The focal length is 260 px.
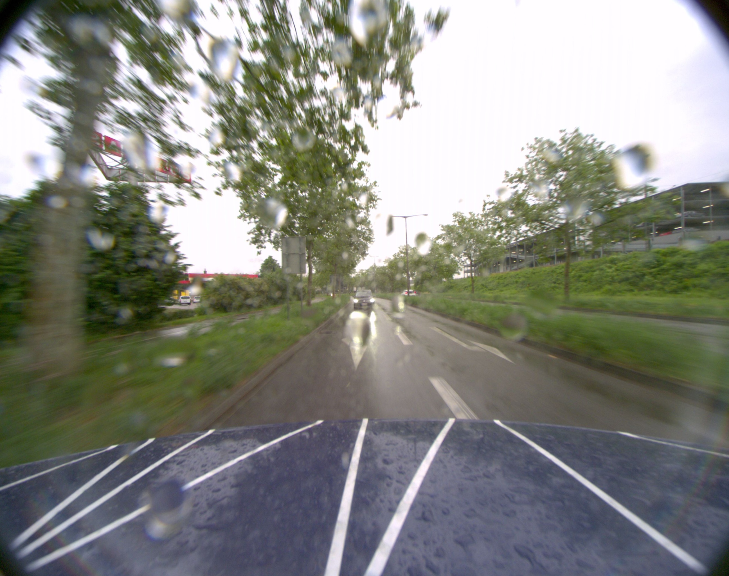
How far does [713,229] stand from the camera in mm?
60129

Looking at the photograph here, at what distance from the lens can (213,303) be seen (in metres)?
19.2

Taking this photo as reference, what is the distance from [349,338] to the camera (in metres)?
9.11

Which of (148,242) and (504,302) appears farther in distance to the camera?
(504,302)

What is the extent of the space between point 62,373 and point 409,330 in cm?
932

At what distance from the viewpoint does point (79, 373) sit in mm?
3609

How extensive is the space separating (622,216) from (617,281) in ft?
58.0

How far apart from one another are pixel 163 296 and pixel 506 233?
21.0m

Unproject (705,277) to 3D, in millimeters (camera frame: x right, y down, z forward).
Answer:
(28676, -1158, 21596)

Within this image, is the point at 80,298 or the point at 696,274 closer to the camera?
the point at 80,298

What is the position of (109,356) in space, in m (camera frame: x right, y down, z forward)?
(-4.83, 1.24, 4.83)

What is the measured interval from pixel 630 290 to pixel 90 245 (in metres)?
41.7

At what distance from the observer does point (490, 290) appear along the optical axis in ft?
194

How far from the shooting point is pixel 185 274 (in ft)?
40.4

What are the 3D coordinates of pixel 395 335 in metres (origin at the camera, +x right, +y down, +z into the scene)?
(1.09, 1.68, 9.57)

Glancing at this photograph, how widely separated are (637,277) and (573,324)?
31392 millimetres

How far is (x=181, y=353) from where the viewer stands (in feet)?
22.0

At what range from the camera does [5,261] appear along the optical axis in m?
8.00

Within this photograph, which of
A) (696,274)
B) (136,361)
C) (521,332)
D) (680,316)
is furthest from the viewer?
(696,274)

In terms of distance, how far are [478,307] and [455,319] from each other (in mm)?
1334

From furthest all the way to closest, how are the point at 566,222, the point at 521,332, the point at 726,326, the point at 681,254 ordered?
the point at 681,254
the point at 566,222
the point at 726,326
the point at 521,332

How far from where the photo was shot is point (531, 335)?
22.8 feet

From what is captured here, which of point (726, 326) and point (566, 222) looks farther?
point (566, 222)
